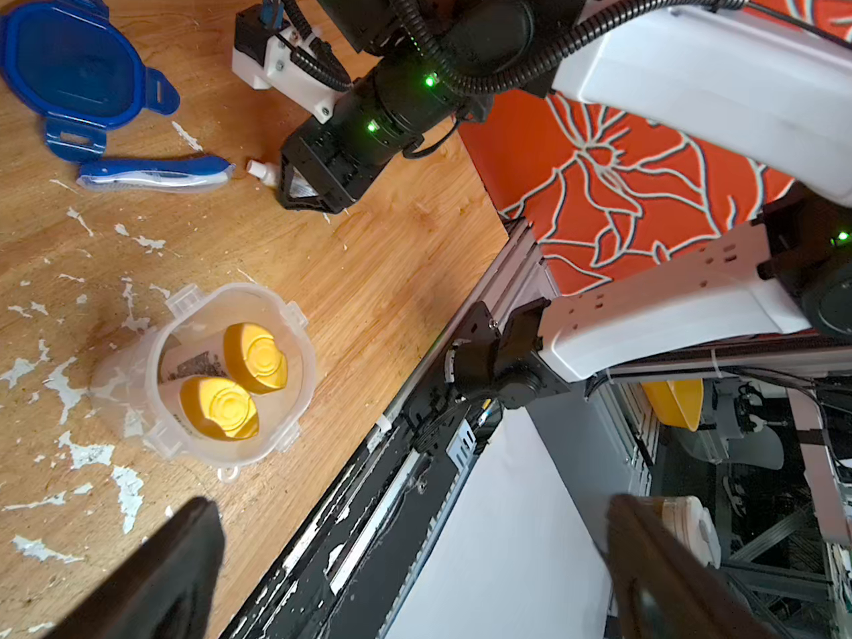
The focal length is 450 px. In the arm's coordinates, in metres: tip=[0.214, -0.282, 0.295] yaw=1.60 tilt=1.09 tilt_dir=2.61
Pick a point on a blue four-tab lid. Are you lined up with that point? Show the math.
Blue four-tab lid: pixel (68, 64)
Where the gripper would land if lowered straight down: (88, 477)
Error right in the image ≈ -0.069 m
Error up in the image ≈ 0.245 m
Image right, in the arm's axes = (cos(yaw), sin(yaw)) = (cos(1.60), sin(1.60)) = (-0.029, 1.000)
Image up, in the arm's axes = (-sin(yaw), cos(yaw)) = (-1.000, -0.029)
Move = error right × image right + error up × image up = -0.069 × (-0.029, 1.000) + 0.245 × (-1.000, -0.029) = (-0.243, -0.076) m
New position = tip + move = (0.214, -0.282) + (-0.243, -0.076) = (-0.029, -0.358) m
Length of the move = √((-0.243)² + (-0.076)²) = 0.255 m
Lined up (within 0.02 m)? 0.255 ≥ 0.02, so no
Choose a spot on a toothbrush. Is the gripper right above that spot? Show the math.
Toothbrush: pixel (194, 176)
Where the gripper would land if lowered straight down: (88, 477)
Error right in the image ≈ 0.021 m
Error up in the image ≈ 0.198 m
Image right, in the arm's axes = (cos(yaw), sin(yaw)) = (cos(1.60), sin(1.60)) = (-0.029, 1.000)
Image up, in the arm's axes = (-sin(yaw), cos(yaw)) = (-1.000, -0.029)
Move = error right × image right + error up × image up = 0.021 × (-0.029, 1.000) + 0.198 × (-1.000, -0.029) = (-0.199, 0.015) m
New position = tip + move = (0.214, -0.282) + (-0.199, 0.015) = (0.015, -0.267) m
Length of the move = √((-0.199)² + 0.015²) = 0.200 m
Lined up (within 0.02 m)? 0.200 ≥ 0.02, so no
